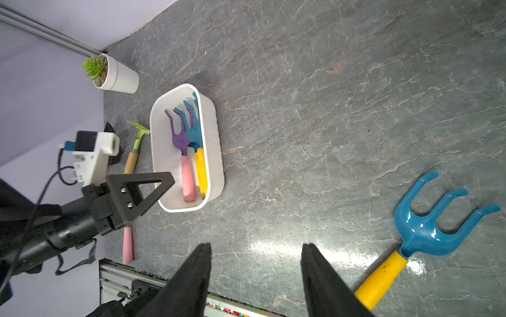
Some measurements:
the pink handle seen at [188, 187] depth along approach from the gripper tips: 0.267 metres
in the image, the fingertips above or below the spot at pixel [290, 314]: above
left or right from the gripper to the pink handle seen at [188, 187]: left
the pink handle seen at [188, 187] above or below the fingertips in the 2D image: above
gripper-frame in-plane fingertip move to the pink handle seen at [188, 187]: left: 0.151 metres, down: 0.156 metres
